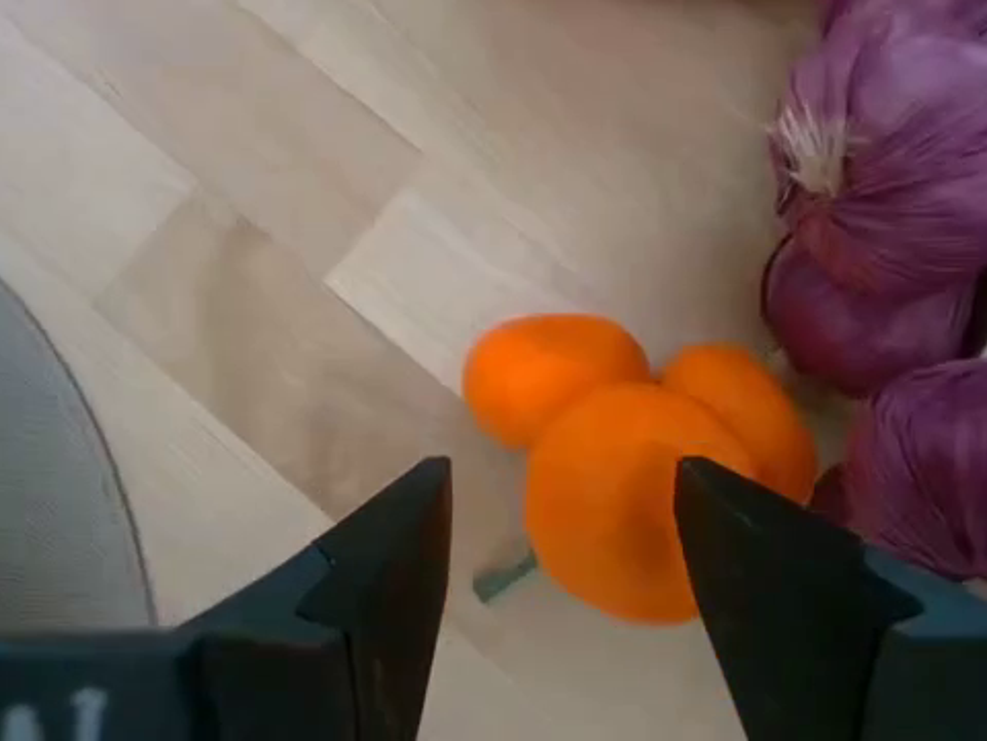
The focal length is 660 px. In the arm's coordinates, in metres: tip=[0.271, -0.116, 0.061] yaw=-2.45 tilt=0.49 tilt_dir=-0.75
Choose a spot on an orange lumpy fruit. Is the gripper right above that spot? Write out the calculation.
Orange lumpy fruit: at (638, 464)
Where the gripper would land: (579, 477)
Offset right in the image: about 0.010 m
Offset up in the image: about 0.002 m
Image right, in the arm's axes = (cos(yaw), sin(yaw)) = (cos(-2.45), sin(-2.45)) = (-0.770, -0.638)
Image up, in the arm's axes = (-sin(yaw), cos(yaw)) = (0.638, -0.770)
Move = offset right * image right + offset up * image up = 0.010 * (-0.770, -0.638) + 0.002 * (0.638, -0.770) = (-0.006, -0.008) m
New position = tip + move = (0.271, -0.116) + (-0.006, -0.008) = (0.265, -0.124) m
Length of the move = sqrt((-0.006)^2 + (-0.008)^2) = 0.010 m
Lined up (within 0.02 m)? 0.010 < 0.02, so yes
